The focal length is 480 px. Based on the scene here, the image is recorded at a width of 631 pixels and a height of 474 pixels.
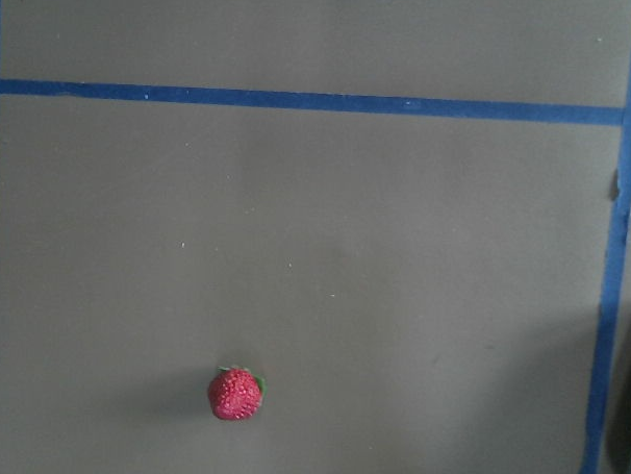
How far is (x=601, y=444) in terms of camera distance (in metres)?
0.28

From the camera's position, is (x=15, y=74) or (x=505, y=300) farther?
(x=15, y=74)

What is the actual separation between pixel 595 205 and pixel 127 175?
283 millimetres

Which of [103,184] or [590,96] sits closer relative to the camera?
[590,96]

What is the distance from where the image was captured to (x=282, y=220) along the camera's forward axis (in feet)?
0.98

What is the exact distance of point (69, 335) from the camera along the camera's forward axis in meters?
0.32

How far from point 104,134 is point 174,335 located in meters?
0.14

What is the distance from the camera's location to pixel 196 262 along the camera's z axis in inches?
12.15

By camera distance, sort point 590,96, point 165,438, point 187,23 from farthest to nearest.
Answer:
point 165,438, point 187,23, point 590,96

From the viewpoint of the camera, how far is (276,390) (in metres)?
0.31

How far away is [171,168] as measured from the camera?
1.007 ft

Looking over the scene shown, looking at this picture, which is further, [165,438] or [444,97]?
[165,438]

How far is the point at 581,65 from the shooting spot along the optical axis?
269 mm

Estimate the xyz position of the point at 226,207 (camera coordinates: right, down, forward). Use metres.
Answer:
(-0.056, -0.018, 0.303)

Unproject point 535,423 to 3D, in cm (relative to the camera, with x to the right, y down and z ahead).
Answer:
(13.0, 11.0, 28.5)

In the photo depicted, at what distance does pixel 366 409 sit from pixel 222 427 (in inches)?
3.74

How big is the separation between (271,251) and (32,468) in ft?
0.76

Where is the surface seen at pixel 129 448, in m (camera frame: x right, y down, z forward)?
(-0.126, 0.143, 0.323)

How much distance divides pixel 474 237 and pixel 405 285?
0.05 meters

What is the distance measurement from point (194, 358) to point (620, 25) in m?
0.32

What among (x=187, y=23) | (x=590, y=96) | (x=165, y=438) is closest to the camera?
(x=590, y=96)

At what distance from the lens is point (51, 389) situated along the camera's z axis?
0.33m

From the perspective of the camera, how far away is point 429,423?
29.4 centimetres
